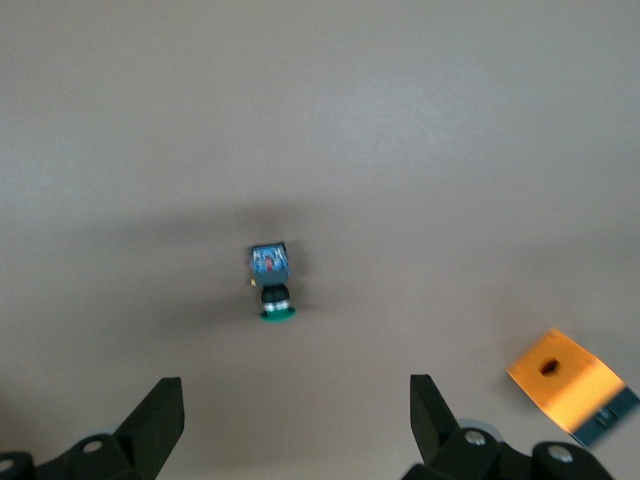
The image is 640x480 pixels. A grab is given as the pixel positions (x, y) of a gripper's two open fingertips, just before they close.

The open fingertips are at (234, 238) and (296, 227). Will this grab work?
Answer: No

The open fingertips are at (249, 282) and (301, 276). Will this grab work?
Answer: Yes

